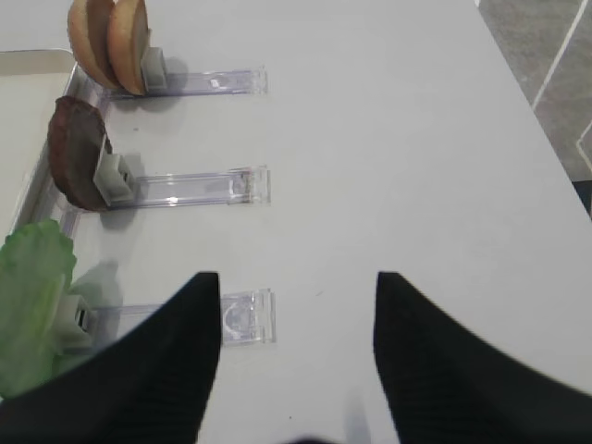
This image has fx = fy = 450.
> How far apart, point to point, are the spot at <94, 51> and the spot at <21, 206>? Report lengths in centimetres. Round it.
15 cm.
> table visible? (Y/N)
Y.
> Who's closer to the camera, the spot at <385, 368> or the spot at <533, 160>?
The spot at <385, 368>.
